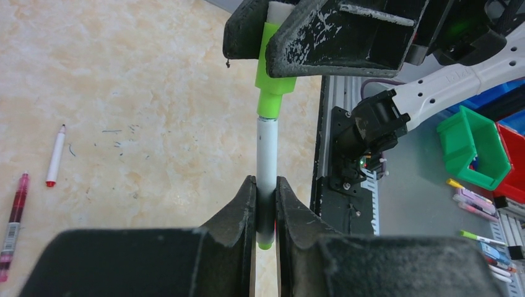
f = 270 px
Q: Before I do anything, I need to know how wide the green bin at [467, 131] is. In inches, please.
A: 6.0 in.
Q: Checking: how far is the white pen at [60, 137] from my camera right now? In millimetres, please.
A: 345 mm.
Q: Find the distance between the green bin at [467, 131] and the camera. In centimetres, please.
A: 62.4 cm.
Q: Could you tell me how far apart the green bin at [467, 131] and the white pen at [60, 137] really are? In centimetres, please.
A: 79.3 cm.
